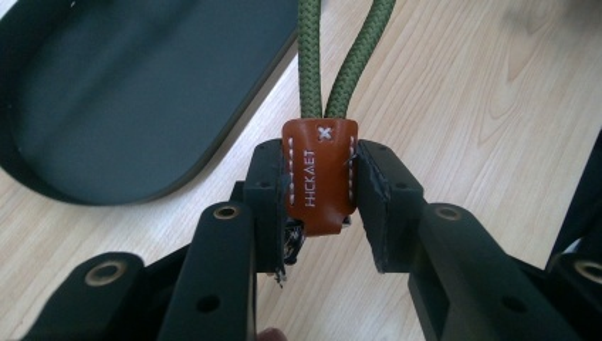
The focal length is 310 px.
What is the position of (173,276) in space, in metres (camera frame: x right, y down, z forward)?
(-0.029, 0.024, 0.070)

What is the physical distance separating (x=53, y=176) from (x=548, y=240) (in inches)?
15.62

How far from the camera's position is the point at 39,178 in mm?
210

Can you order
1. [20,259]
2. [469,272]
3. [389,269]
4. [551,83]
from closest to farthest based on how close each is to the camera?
[469,272]
[389,269]
[20,259]
[551,83]

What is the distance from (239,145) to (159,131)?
60 mm

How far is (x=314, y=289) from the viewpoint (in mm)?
232

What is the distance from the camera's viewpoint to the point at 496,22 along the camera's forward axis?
0.286m

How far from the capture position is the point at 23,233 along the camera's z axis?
20.9cm

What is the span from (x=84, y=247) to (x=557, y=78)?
423 mm

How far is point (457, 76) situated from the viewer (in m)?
0.273

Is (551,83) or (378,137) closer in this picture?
(378,137)

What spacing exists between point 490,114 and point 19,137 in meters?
0.372

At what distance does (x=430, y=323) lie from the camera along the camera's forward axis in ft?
0.225

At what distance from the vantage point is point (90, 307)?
0.050m

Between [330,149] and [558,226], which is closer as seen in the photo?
[330,149]

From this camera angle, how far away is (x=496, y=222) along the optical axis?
260mm

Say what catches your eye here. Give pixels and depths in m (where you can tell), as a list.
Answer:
- green cord (357, 66)
- brown leather tag (320, 176): 0.097 m
- wooden table (483, 107): 0.272 m
- dark tray (114, 107): 0.227 m

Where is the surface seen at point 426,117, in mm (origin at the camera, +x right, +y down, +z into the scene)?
(107, -46, 263)
